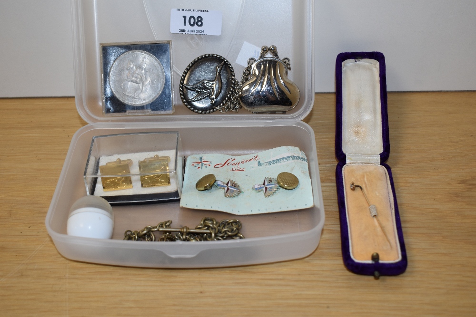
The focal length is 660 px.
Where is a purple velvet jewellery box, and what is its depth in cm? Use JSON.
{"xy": [366, 169], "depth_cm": 43.0}
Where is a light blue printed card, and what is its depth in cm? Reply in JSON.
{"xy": [247, 181], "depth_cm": 43.6}
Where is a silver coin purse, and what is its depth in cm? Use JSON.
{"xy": [269, 84], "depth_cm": 43.9}
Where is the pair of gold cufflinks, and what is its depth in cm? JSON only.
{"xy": [143, 171], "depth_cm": 42.4}
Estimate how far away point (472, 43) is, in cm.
47.2
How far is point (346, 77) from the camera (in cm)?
45.5
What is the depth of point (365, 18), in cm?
45.9
